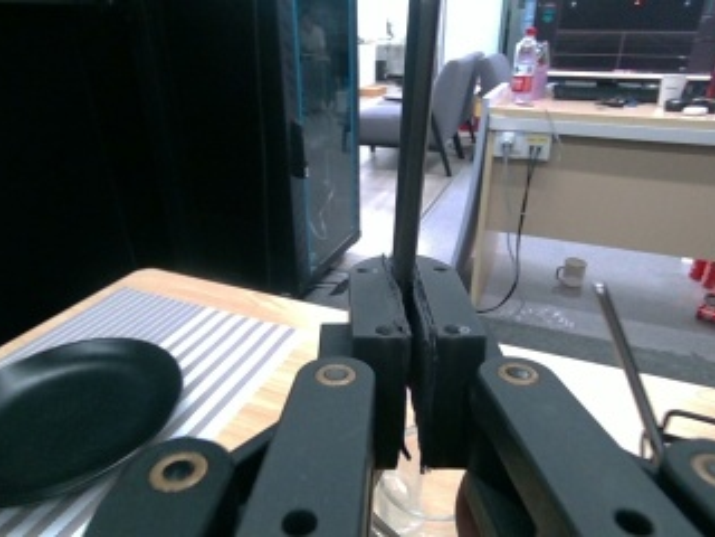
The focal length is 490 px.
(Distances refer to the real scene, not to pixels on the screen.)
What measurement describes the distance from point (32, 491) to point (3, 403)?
0.138 metres

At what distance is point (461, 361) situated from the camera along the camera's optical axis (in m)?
0.077

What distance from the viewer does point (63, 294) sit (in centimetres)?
138.4

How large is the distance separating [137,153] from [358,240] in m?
1.079

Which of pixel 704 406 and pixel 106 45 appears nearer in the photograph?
pixel 704 406

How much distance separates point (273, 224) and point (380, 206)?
1.339 m

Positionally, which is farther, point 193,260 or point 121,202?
point 193,260

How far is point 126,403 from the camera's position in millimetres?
471

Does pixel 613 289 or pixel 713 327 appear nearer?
pixel 713 327

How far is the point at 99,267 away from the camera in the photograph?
58.33 inches

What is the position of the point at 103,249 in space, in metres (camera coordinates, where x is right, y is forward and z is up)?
(-0.776, 1.481, 0.058)

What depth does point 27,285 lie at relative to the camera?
1.284 meters

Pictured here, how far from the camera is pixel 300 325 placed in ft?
1.982

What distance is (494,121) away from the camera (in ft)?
4.993

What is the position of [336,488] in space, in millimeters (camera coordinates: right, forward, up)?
(-2, 51, -23)

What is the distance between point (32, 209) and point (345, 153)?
1160 millimetres

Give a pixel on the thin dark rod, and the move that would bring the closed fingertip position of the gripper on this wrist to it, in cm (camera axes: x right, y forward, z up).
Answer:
[414,124], offset (0.1, -2.6, 3.2)

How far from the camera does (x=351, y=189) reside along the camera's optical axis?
2.162 meters
